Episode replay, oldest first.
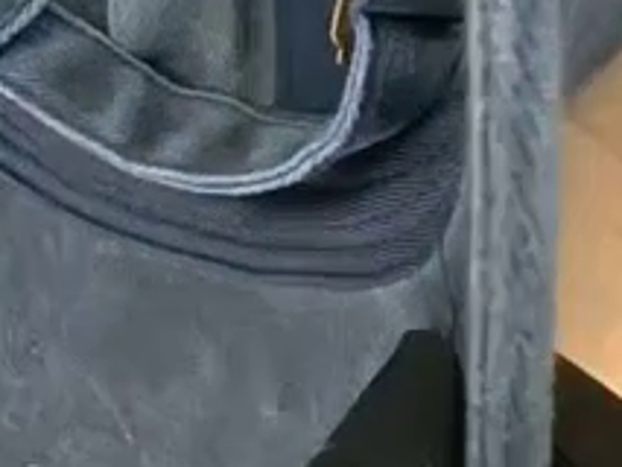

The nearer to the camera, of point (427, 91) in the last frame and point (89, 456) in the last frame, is point (427, 91) in the last frame.
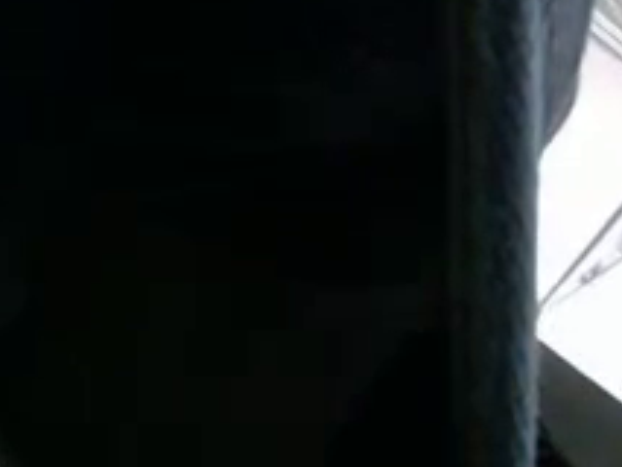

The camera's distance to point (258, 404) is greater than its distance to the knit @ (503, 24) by 5 cm.
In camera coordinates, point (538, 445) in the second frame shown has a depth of 8 cm.
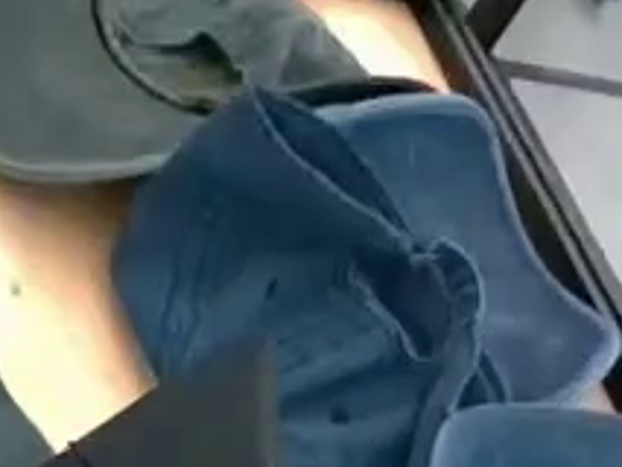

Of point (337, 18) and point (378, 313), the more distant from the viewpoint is point (337, 18).
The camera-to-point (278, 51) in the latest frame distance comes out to 47 cm.
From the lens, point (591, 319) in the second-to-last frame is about 312 cm away.
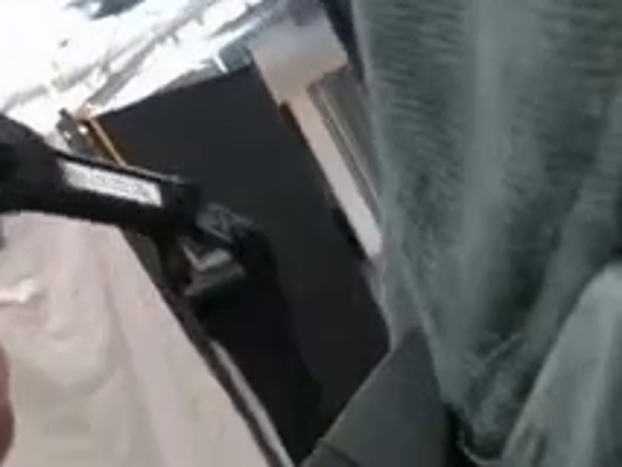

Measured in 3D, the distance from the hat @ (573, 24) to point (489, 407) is 3 cm.
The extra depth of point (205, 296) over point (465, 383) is 73 cm.
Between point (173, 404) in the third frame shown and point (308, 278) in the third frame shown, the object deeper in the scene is point (308, 278) in the third frame shown.
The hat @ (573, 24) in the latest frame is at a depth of 7 cm.
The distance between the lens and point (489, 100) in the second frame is 7 cm.
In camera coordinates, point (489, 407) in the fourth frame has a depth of 8 cm.
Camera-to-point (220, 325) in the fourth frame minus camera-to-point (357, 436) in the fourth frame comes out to 75 cm.
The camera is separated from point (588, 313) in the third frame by 44 cm.
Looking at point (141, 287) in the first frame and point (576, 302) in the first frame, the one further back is point (141, 287) in the first frame.
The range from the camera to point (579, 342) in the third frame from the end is 318 cm.
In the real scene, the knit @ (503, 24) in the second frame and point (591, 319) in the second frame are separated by 320 cm, point to point.
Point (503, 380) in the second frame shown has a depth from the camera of 7 cm.
